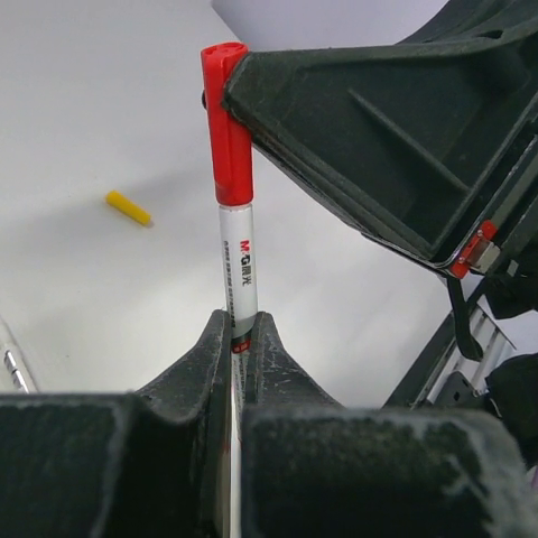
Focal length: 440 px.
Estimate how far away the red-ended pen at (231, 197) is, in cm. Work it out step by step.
True span: about 1.0 cm
Opposite edges: (216, 198), (252, 197)
Span in pixels = sqrt((252 - 216)^2 + (198 - 197)^2) = 36 px
Depth = focal length * true span / span in pixels = 440 * 1.0 / 36 = 12.2 cm
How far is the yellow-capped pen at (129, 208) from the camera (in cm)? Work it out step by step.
True span: about 4.2 cm
Opposite edges: (107, 194), (148, 221)
Span in pixels = sqrt((148 - 107)^2 + (221 - 194)^2) = 49 px
Depth = focal length * true span / span in pixels = 440 * 4.2 / 49 = 37.7 cm
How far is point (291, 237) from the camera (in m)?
0.522
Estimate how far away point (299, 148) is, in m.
0.120
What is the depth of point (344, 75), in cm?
11.9
